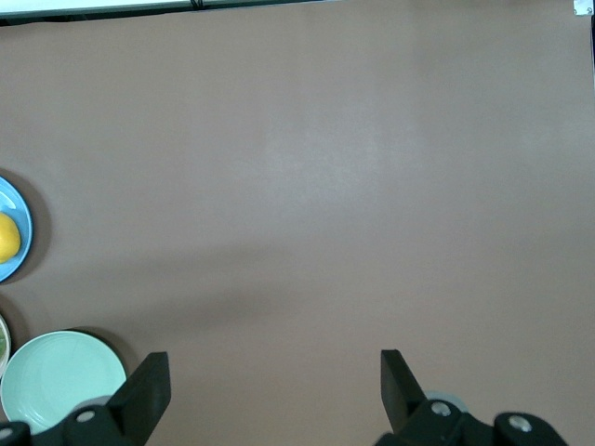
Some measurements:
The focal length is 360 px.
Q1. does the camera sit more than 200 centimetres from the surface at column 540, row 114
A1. Nope.

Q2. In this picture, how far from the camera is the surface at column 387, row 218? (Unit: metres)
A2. 0.636 metres.

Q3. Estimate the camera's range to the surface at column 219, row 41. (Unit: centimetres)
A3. 59.5 centimetres.

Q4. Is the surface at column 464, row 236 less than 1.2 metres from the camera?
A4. Yep.

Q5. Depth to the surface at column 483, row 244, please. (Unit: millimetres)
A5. 653 millimetres.

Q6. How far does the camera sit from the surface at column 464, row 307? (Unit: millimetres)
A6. 659 millimetres.

